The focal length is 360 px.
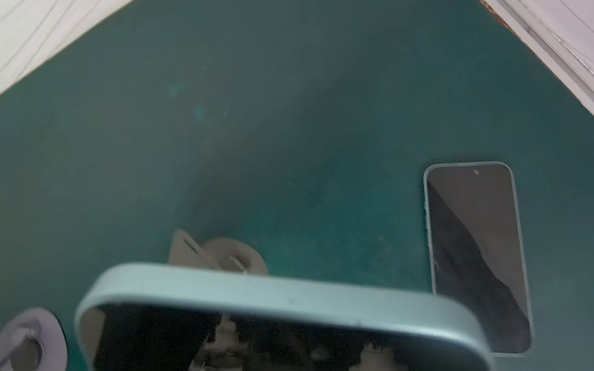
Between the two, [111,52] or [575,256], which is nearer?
[575,256]

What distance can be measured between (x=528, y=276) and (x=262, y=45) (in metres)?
0.33

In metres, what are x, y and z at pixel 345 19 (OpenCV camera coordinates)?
(0.051, -0.168, 0.392)

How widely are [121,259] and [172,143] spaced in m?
0.13

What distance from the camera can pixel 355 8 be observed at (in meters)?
0.39

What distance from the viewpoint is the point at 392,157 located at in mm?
352

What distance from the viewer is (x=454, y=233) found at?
0.33 meters

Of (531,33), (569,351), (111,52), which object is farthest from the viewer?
(111,52)

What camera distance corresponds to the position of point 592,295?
307 millimetres

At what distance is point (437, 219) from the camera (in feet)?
1.08

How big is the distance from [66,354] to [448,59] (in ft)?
1.56

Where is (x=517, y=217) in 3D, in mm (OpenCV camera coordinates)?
(189, 26, 326)

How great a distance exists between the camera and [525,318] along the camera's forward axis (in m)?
0.31

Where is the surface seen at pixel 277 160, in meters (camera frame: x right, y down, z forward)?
(-0.021, -0.024, 0.367)

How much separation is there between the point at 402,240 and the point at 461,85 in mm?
154

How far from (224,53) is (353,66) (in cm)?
14.6

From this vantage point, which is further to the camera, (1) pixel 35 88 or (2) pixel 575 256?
(1) pixel 35 88

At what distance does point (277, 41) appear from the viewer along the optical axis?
0.40 metres

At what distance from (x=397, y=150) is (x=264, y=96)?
5.80 inches

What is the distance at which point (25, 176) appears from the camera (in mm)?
402

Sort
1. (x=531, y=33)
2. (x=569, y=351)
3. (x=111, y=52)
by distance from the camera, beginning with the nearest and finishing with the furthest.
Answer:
(x=569, y=351), (x=531, y=33), (x=111, y=52)

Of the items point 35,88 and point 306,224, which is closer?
point 306,224

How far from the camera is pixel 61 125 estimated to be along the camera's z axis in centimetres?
41.1
